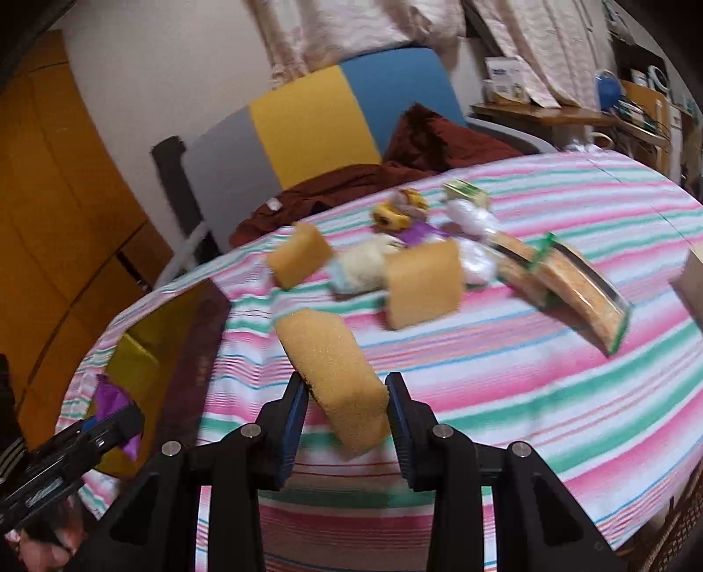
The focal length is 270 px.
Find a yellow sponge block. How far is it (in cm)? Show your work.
Pixel: (320, 346)
Endpoints: (311, 392), (365, 359)
Apparent size = sqrt((365 - 311)**2 + (392 - 359)**2) = 63 px
Actual size ~ 2.5 cm
Depth = focal length * actual size / apparent size = 270 * 2.5 / 63 = 10.7 cm
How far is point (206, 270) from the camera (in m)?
0.511
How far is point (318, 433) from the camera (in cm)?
18.4
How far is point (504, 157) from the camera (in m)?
0.547
